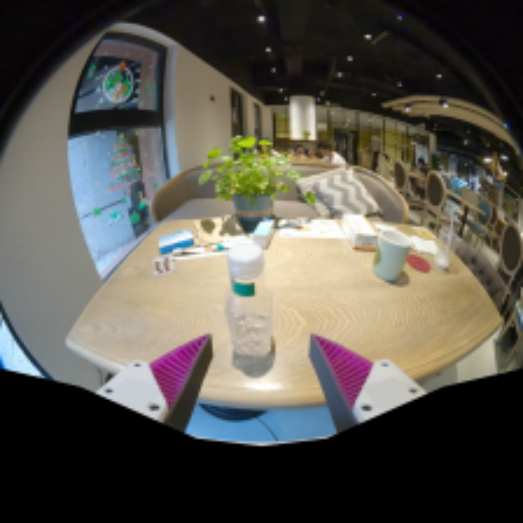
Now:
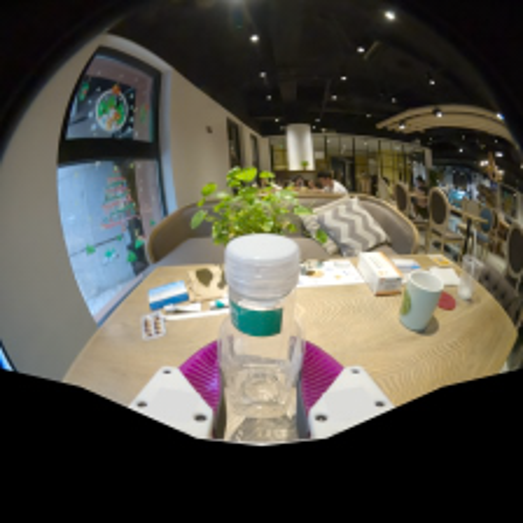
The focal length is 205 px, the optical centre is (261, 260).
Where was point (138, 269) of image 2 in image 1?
[139, 231]
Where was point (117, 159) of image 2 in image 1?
[123, 129]
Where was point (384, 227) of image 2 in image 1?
[376, 199]
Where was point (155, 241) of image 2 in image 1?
[159, 201]
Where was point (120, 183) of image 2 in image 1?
[125, 149]
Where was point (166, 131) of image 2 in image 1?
[171, 101]
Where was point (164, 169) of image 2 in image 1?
[168, 135]
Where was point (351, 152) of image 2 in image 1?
[355, 127]
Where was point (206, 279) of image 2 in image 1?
[209, 228]
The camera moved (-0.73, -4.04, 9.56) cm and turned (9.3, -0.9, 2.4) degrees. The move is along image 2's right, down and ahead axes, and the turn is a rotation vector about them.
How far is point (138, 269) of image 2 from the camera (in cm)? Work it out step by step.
In image 1: (139, 231)
Lens distortion: too large to triangulate
Estimated depth ≈ 134.0 cm
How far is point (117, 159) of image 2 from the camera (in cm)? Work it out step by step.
In image 1: (123, 129)
Lens distortion: too large to triangulate
Estimated depth ≈ 101.9 cm
